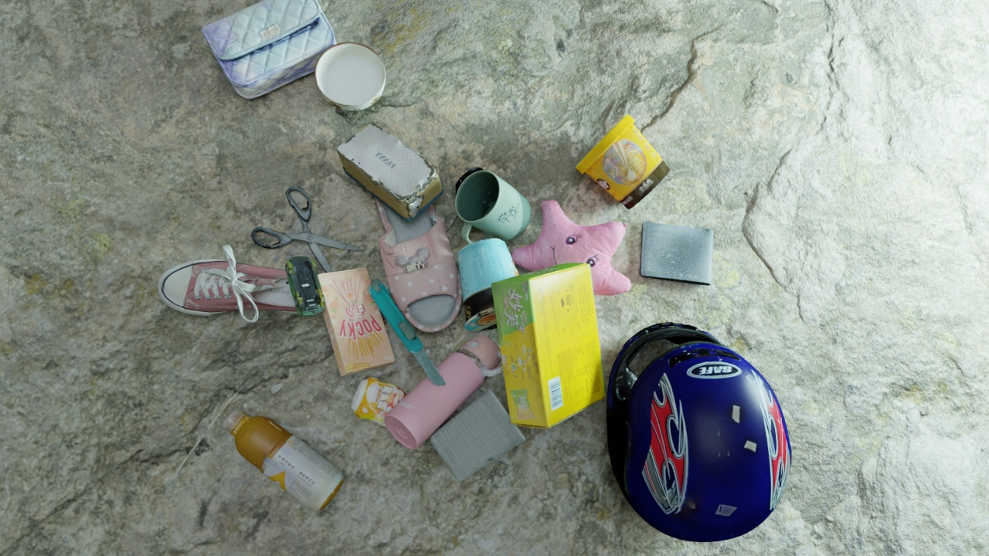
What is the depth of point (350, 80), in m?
1.136
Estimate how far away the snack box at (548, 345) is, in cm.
102.2
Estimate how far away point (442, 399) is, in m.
0.999
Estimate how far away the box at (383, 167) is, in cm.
111.4
